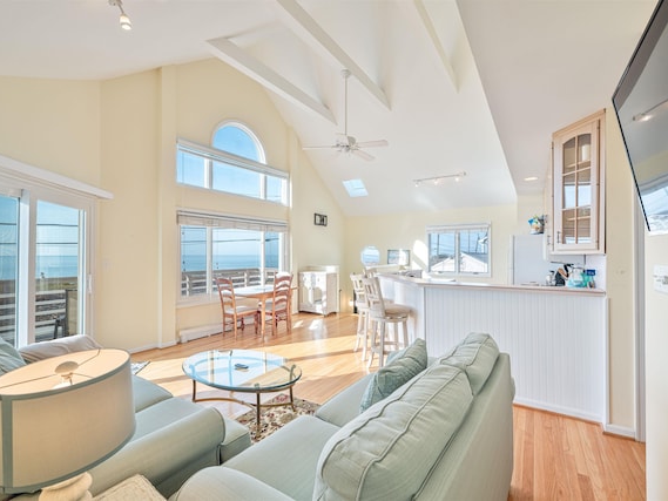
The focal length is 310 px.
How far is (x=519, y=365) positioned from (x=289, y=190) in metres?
5.24

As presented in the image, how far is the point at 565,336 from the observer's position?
2.38m

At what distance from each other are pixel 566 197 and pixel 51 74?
4941mm

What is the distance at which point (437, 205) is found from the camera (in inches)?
276

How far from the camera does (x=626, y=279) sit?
211cm

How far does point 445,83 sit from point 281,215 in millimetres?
3758

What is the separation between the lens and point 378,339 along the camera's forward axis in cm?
373

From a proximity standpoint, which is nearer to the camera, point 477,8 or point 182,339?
point 477,8

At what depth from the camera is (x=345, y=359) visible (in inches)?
152

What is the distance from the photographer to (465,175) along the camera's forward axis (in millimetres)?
5790

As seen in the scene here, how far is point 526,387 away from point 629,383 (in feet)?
2.24

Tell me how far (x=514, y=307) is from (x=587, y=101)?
162cm

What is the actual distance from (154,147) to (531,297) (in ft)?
16.1

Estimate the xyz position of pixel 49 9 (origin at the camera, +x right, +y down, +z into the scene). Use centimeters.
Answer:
(-194, -165, 226)

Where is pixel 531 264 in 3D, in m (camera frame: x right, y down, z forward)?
(3.37, 0.24, 5.17)

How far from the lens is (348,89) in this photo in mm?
5112

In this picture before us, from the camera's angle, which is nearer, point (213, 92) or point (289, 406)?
point (289, 406)

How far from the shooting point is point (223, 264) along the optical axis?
5558 mm

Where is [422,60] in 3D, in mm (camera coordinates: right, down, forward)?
(1242, -2659, 4331)

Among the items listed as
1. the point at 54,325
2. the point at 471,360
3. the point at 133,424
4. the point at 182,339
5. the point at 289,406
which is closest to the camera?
the point at 133,424

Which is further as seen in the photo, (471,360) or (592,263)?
(592,263)

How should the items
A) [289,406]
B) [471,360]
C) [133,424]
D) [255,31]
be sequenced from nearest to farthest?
[133,424] → [471,360] → [289,406] → [255,31]

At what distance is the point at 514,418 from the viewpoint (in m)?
2.43
